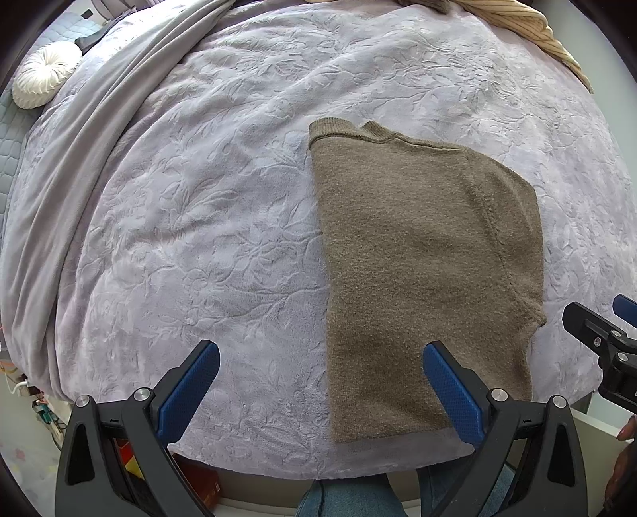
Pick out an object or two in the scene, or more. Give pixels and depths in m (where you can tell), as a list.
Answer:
- brown knit sweater [418, 259]: 0.179 m
- round white cushion [43, 80]
- bed [198, 207]: 0.239 m
- grey sheet [99, 131]

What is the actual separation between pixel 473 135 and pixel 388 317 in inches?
10.02

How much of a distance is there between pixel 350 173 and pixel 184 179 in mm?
193

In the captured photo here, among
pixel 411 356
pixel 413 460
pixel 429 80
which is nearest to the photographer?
pixel 411 356

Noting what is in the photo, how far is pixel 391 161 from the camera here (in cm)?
20.3

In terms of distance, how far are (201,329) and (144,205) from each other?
17.7 cm

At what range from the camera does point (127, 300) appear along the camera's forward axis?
0.762 feet

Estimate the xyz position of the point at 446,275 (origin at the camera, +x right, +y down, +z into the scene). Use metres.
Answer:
(0.099, 0.003, 0.176)

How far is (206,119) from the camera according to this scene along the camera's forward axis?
0.252 m

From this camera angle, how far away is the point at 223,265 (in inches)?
8.98

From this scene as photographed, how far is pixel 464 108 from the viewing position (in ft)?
0.758

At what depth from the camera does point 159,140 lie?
25.5 cm

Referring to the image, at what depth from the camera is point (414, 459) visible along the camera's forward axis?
192 millimetres

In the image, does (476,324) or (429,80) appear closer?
(476,324)

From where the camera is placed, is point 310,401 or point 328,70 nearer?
point 310,401

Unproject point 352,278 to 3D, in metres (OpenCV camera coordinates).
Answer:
(0.024, 0.005, 0.176)

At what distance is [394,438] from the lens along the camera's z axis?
0.639 feet

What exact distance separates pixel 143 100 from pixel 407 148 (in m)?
0.421
